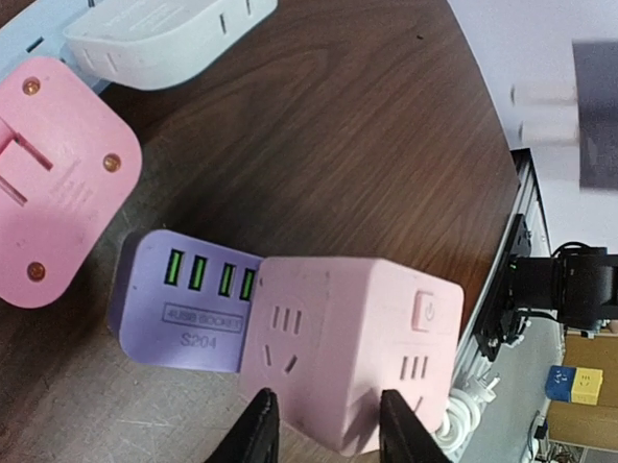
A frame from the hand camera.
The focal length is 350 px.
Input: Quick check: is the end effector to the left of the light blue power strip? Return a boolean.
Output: false
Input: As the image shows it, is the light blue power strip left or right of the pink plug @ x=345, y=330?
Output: left
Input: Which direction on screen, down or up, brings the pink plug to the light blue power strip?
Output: up
